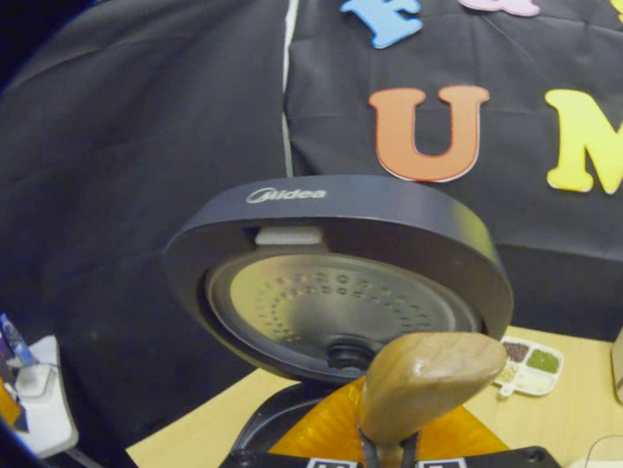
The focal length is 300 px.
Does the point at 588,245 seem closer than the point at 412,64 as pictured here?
Yes

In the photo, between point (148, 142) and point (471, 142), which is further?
point (148, 142)

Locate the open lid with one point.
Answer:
(338, 272)

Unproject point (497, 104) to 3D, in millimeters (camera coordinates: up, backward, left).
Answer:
(374, -543, -413)

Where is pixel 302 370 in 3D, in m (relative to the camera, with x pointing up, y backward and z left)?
(-0.128, -0.225, 0.013)

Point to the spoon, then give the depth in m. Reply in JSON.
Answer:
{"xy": [425, 382], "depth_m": 0.062}

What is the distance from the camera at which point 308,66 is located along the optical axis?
0.699 meters

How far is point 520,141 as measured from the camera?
534mm

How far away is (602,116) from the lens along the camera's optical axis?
15.04 inches

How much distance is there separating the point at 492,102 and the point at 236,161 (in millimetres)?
685

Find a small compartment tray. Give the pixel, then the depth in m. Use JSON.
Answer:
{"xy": [531, 366], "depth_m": 0.376}

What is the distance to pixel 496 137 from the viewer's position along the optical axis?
1.854ft

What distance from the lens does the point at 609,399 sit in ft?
0.716

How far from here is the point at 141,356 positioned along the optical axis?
2.653ft

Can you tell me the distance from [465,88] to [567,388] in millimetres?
784

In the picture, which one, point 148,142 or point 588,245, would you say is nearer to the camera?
point 588,245

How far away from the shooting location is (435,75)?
0.601m

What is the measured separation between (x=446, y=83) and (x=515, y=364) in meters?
0.743

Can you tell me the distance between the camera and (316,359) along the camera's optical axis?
22.4 cm

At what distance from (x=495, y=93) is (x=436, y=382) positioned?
2.485ft
